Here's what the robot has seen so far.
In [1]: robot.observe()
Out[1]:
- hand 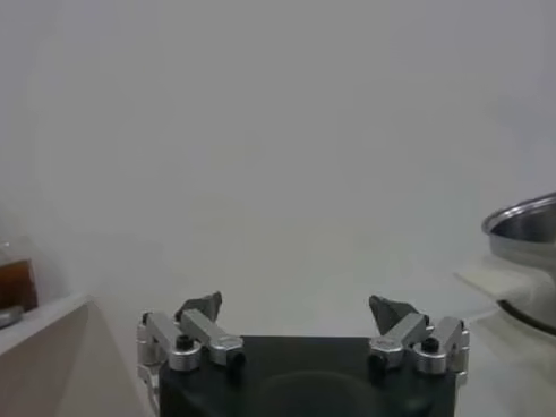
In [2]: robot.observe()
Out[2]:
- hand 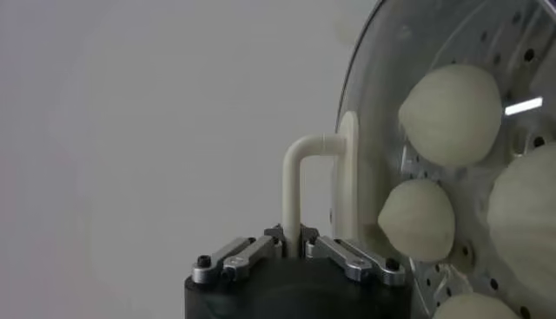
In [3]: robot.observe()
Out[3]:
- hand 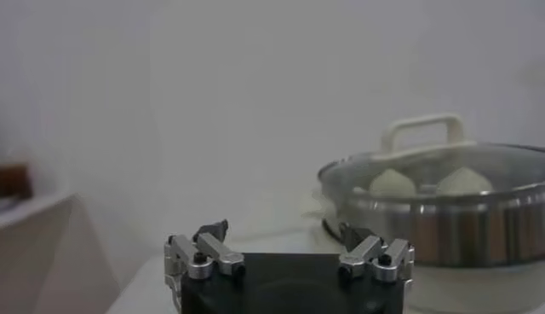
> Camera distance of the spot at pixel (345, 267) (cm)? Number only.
14.9
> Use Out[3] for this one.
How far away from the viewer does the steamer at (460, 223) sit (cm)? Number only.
26.8
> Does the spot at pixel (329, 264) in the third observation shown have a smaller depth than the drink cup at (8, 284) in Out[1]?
Yes
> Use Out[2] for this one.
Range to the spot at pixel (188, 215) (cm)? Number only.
51.6
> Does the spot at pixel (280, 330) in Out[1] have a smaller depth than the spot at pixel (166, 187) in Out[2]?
No
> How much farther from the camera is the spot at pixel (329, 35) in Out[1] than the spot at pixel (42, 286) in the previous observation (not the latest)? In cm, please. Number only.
12.9
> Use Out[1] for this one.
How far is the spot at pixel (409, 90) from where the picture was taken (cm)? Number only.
62.5
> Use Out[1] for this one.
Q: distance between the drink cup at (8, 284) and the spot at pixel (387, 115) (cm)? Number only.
68.3
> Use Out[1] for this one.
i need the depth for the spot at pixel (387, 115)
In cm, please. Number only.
63.0
